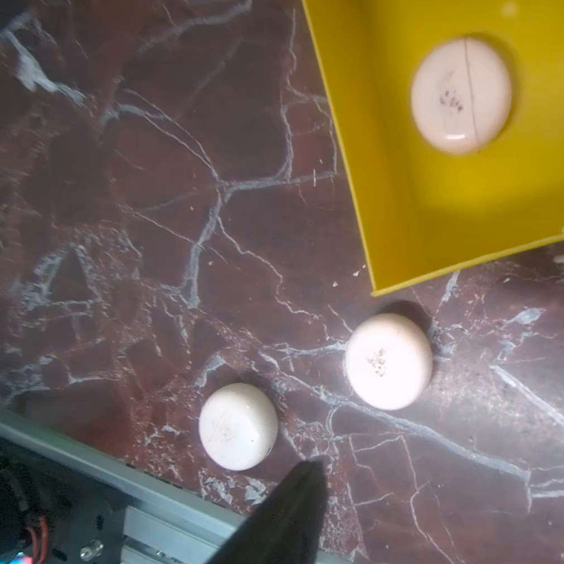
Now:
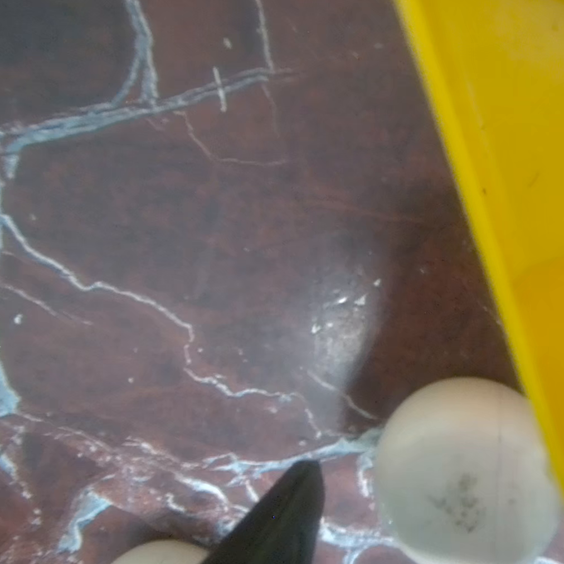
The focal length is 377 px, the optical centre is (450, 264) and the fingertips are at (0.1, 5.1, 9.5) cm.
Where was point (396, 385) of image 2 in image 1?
[363, 315]
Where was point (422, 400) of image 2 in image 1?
[370, 321]
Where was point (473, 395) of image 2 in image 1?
[389, 317]
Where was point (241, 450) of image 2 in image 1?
[291, 341]
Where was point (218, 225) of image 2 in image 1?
[303, 232]
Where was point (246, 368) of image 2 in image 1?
[301, 300]
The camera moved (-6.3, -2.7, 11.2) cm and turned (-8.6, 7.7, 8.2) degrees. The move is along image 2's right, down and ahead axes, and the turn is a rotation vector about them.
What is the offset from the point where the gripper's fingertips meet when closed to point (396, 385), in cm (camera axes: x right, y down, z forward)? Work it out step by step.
Match in image 1: (363, 315)
Lens distortion: small
Corrected for the turn = (363, 315) rotated by (8.6, -7.7, -8.2) degrees = (314, 275)
Parallax in y = 275 - 385 = -110 px
Pixels from centre = 275 - 264 = 11 px
Depth = (focal length * move down - pixels from centre * move ahead) / parallax = (377 * (-2.7) - 11 * 11.2) / (-110) = (-1017.9 - 123.2) / (-110) = -1141.1 / (-110) = 10.4 cm
Right of the camera ~ -1.5 cm
Down from the camera ~ 3.1 cm
Offset = (right, down, depth) - fingertips = (-1.5, 3.1, 10.4) - (0.1, 5.1, 9.5) = (-1.6, -2.0, 0.9) cm
Would the fingertips close on that exact spot? no
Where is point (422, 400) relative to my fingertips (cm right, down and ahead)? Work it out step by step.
Match in image 1: (370, 321)
Lens distortion: small
Corrected for the turn = (370, 321) rotated by (8.6, -7.7, -8.2) degrees = (322, 280)
Parallax in y = 280 - 400 = -120 px
Pixels from centre = 280 - 264 = 16 px
Depth = (focal length * move down - pixels from centre * move ahead) / parallax = (377 * (-2.7) - 16 * 11.2) / (-120) = (-1017.9 - 179.2) / (-120) = -1197.1 / (-120) = 10.0 cm
Right of the camera ~ -0.7 cm
Down from the camera ~ 3.4 cm
Offset = (right, down, depth) - fingertips = (-0.7, 3.4, 10.0) - (0.1, 5.1, 9.5) = (-0.8, -1.7, 0.5) cm
Would the fingertips close on that exact spot? maybe
